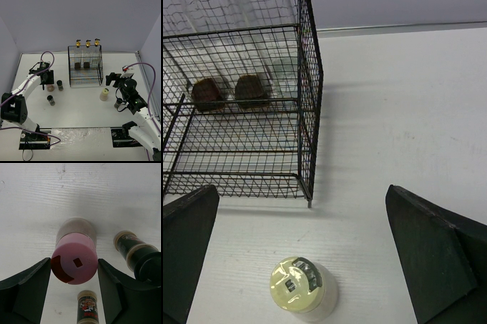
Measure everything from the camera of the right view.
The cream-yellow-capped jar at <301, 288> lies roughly 14 cm from the fingertips.
